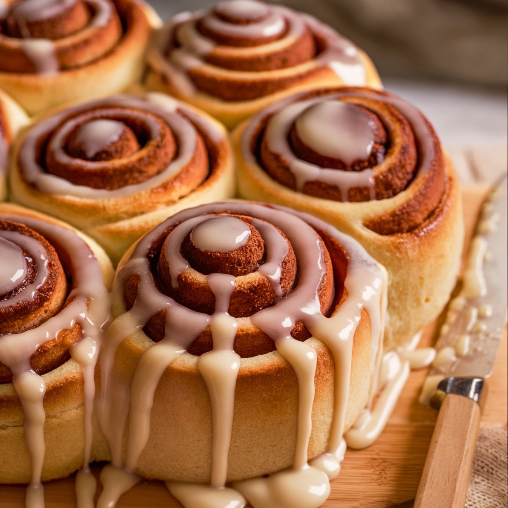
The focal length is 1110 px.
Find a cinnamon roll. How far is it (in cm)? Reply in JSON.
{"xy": [365, 187], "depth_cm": 35.6}
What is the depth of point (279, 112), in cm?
38.6
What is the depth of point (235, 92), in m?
0.406
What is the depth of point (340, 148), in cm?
36.1
